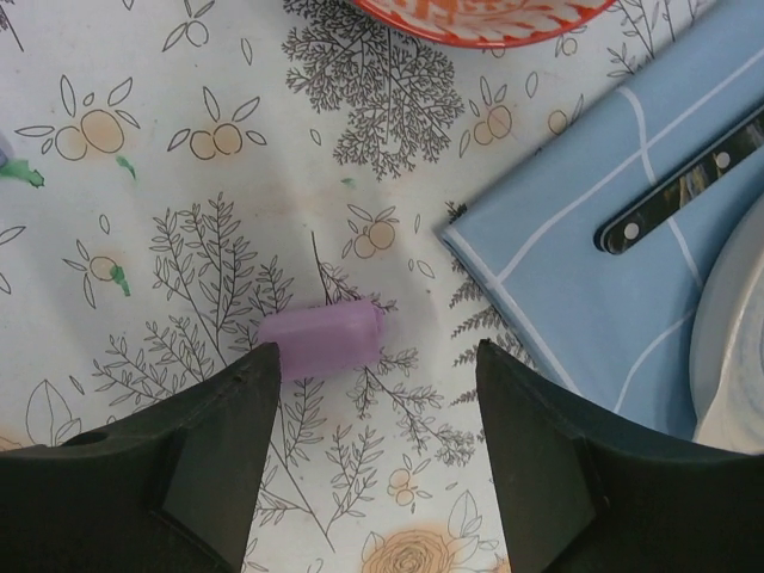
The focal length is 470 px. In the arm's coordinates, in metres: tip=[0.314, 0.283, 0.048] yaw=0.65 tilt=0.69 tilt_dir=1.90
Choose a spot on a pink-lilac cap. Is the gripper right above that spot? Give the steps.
Pink-lilac cap: pixel (320, 339)
Spot straight below the gripper: (369, 339)
Error right in the image ≈ -0.017 m
Error up in the image ≈ 0.001 m
Image right, in the arm's axes = (cos(yaw), sin(yaw)) = (cos(0.65), sin(0.65)) = (0.796, 0.605)
Image up, in the arm's axes = (-sin(yaw), cos(yaw)) = (-0.605, 0.796)
Move = error right × image right + error up × image up = -0.017 × (0.796, 0.605) + 0.001 × (-0.605, 0.796) = (-0.014, -0.009) m
Target = tip + move = (0.314, 0.283) + (-0.014, -0.009) = (0.300, 0.274) m
Distance to move = √((-0.014)² + (-0.009)²) = 0.017 m
Lined up (within 0.02 m)? 0.017 < 0.02, so yes
